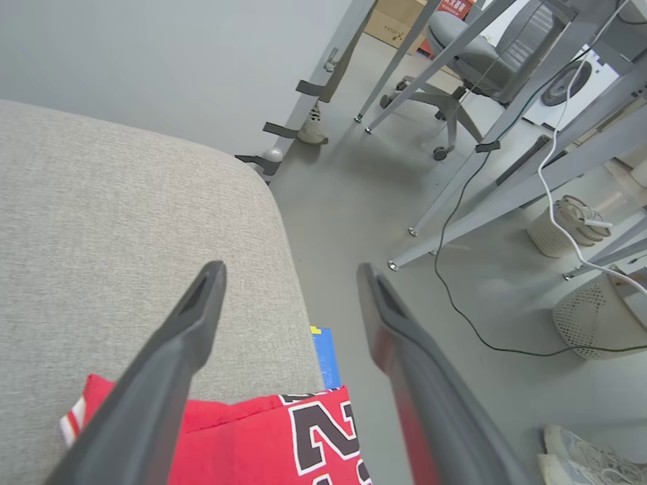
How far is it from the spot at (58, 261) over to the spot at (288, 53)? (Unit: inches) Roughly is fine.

17

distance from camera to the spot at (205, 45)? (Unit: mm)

460

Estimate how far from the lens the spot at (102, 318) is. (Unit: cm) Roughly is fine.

21

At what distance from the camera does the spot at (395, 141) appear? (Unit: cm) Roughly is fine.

184

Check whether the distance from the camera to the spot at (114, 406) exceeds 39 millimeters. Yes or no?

Yes

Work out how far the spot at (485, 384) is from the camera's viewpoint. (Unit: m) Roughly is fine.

1.09

